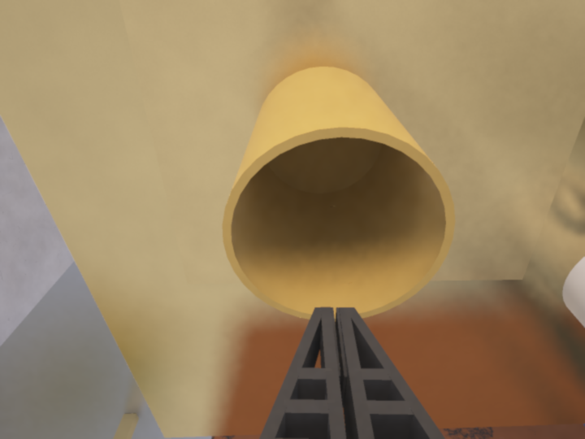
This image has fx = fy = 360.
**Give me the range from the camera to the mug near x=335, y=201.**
224 mm

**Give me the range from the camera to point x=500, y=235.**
255 mm

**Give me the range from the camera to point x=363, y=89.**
164 mm

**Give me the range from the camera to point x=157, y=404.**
372 mm

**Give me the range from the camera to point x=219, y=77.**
204 mm

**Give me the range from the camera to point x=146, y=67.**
202 mm

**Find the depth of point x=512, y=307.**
293 mm

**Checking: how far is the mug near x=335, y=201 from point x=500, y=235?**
125 mm

